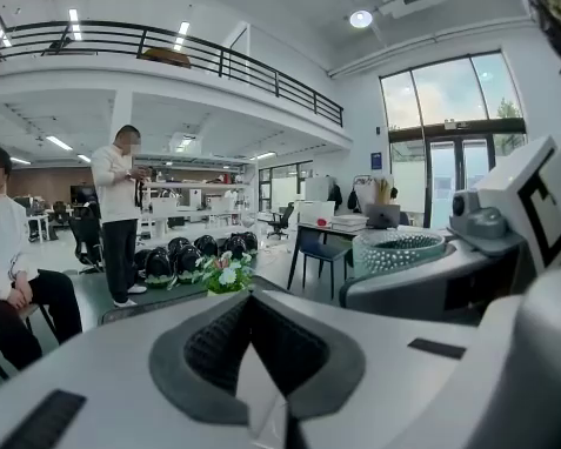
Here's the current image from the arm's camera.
When you look at this picture and think about how far things are from the camera, which would you say is nearer, the spot at pixel (x=382, y=79) or the spot at pixel (x=98, y=171)?
(A) the spot at pixel (x=382, y=79)
(B) the spot at pixel (x=98, y=171)

B

Depth reading at the spot at pixel (x=312, y=246)?
(A) 3.4 feet
(B) 6.7 feet

B

whether the spot at pixel (x=124, y=286) is farther from the viewer than the spot at pixel (x=400, y=149)
(A) No
(B) Yes

A

depth check: the spot at pixel (x=296, y=121) beyond the spot at pixel (x=196, y=105)?
(A) Yes
(B) No

A

